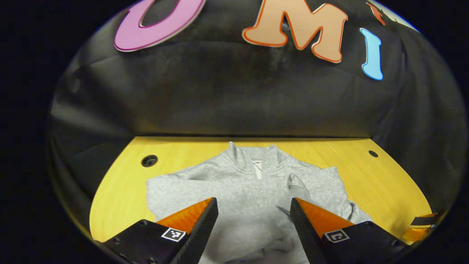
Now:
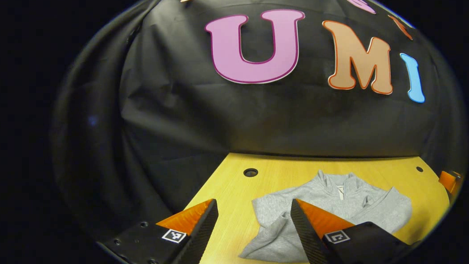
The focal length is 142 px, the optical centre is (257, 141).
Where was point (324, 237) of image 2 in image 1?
on the gripper
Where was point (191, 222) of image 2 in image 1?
on the gripper
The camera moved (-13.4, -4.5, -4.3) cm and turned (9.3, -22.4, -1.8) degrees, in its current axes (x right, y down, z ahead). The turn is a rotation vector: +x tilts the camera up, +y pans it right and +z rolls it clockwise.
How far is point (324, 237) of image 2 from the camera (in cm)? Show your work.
Same point in image 1: it moves with the camera, so can't triangulate
Depth by eye ≈ 6.5 cm
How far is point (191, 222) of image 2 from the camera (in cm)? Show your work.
Same point in image 1: it moves with the camera, so can't triangulate
Depth by eye ≈ 8.8 cm
